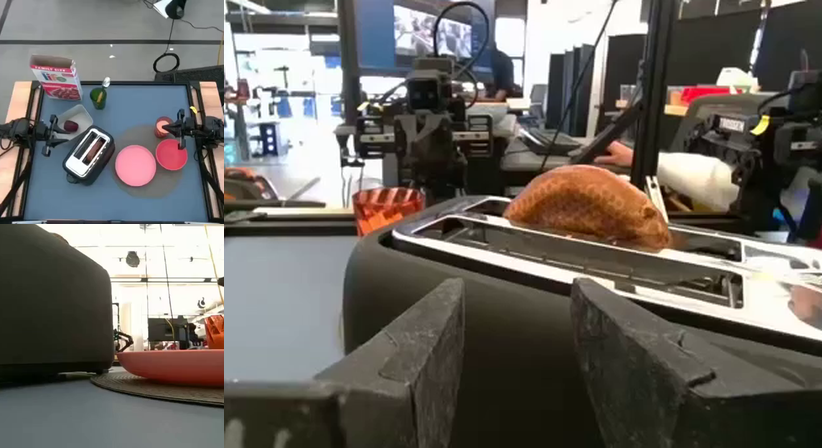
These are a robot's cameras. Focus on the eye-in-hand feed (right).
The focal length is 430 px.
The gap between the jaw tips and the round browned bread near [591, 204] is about 12 cm.
